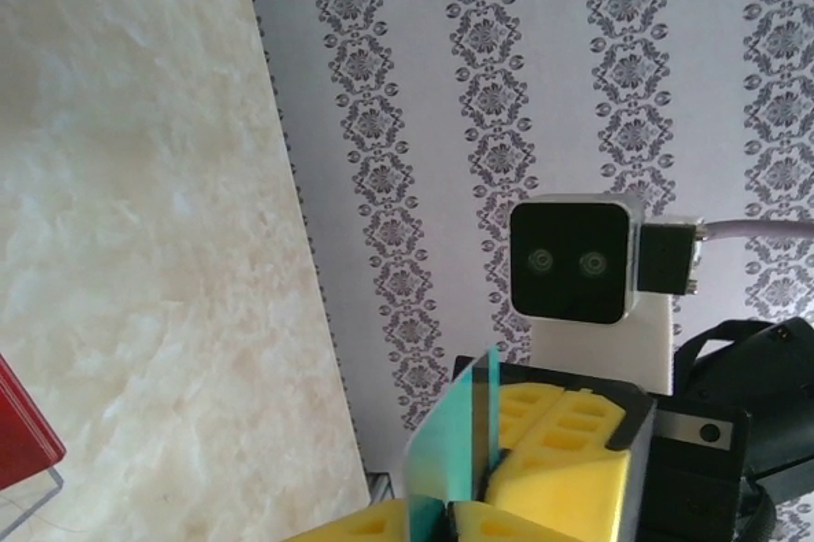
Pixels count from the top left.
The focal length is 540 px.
lateral offset of the red credit card @ column 32, row 448 from the gripper fingers?
Options: 0.137 meters right | 0.137 meters left

0.137 meters left

How far forward along the approach axis does the red credit card @ column 32, row 448 sit relative to the gripper's fingertips?
Options: 0.075 meters | 0.049 meters

0.075 meters

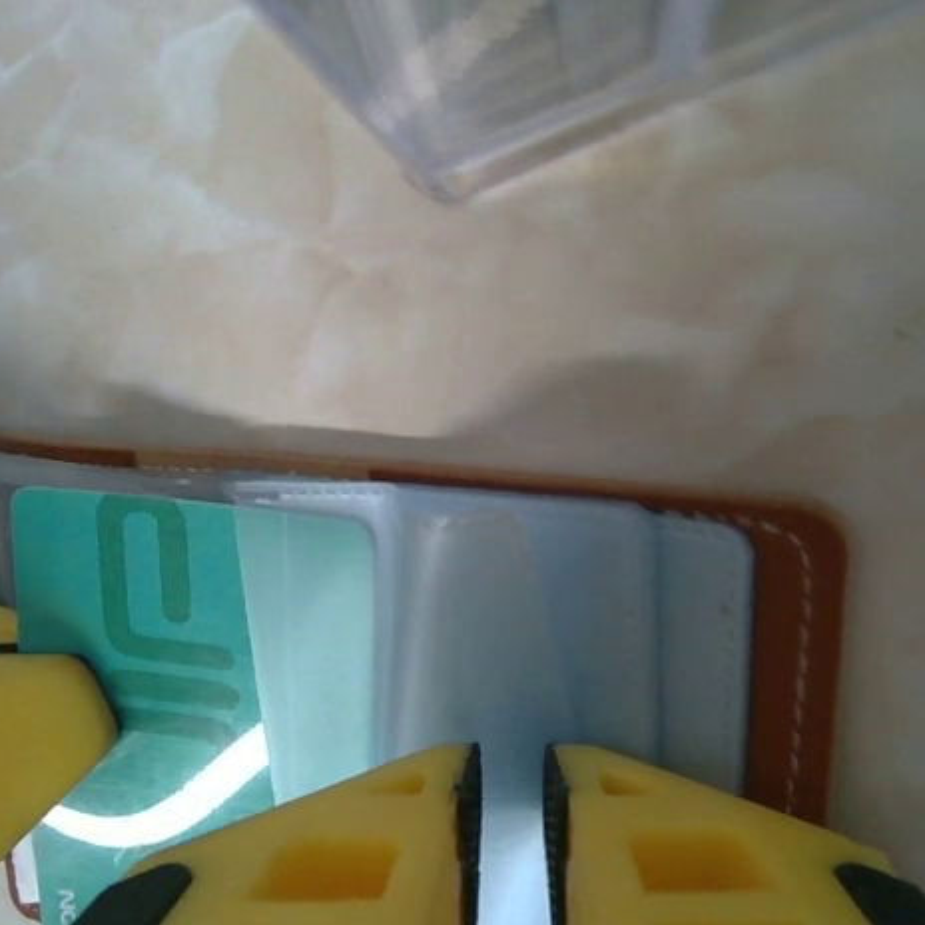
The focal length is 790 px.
lateral offset of the thin teal plastic credit card @ column 126, row 579 from the gripper fingers?
Options: 0.055 meters right | 0.055 meters left

0.055 meters left

How far forward along the approach axis does the thin teal plastic credit card @ column 126, row 579 sit relative to the gripper's fingertips?
Options: 0.004 meters | 0.013 meters | 0.007 meters | 0.025 meters

0.025 meters

